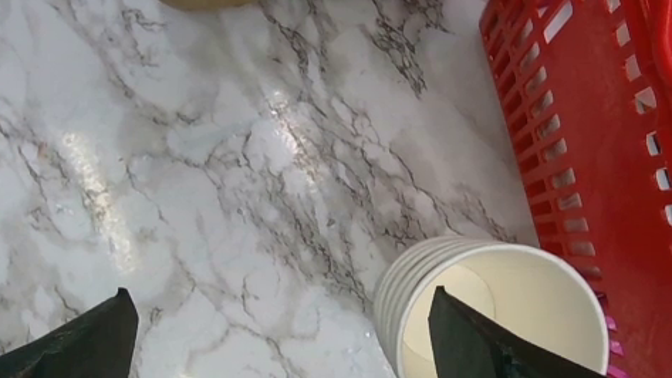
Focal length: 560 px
Query: For the next grasp on the stacked cups at (542,297), shift left or shift right?
Result: Right.
Query: Approach-axis distance from fingertips to the basket at (584,105), please.
Result: Around 6.0 inches.
Query: If you want to line up with the basket at (584,105), is it a left or a right move?
Result: Right.
Query: How far does the camera sit from the stacked cups at (542,297)?
Result: Around 10.6 inches.
